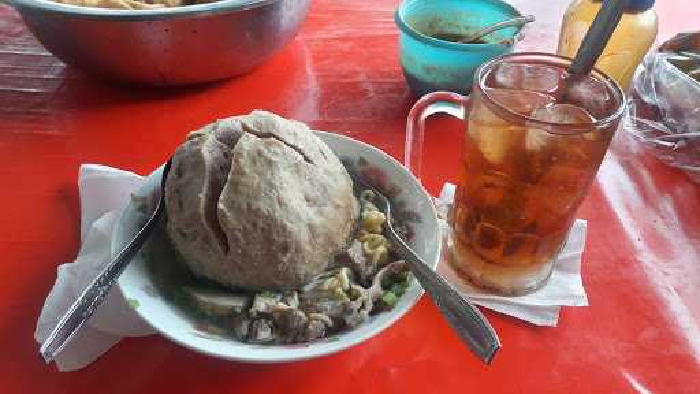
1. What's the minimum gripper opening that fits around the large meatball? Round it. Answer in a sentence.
The span of the large meatball from edge to edge is 11 cm.
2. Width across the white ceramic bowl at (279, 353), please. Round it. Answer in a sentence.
From the image, the width of the white ceramic bowl at (279, 353) is estimated at 17 cm.
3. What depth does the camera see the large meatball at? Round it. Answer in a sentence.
The z-distance from the camera to the large meatball is 50 cm.
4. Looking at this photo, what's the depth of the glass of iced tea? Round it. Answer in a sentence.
The z-distance from the camera to the glass of iced tea is 52 cm.
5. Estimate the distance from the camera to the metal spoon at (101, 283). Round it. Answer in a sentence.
The camera is separated from the metal spoon at (101, 283) by 49 cm.
